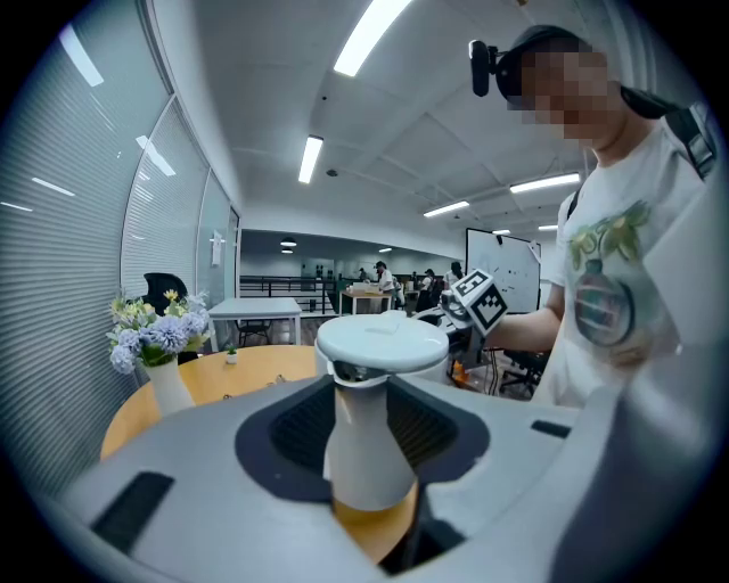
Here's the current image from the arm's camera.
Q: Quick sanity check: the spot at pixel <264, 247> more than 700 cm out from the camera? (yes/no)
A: no
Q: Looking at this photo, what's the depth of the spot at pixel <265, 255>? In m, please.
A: 4.640 m
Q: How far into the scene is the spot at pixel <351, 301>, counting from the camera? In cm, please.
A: 432.1 cm
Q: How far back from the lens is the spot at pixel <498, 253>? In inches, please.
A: 62.5 in
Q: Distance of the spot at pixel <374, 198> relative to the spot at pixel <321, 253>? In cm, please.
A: 225.5 cm
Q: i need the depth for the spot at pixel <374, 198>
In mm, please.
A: 4358 mm
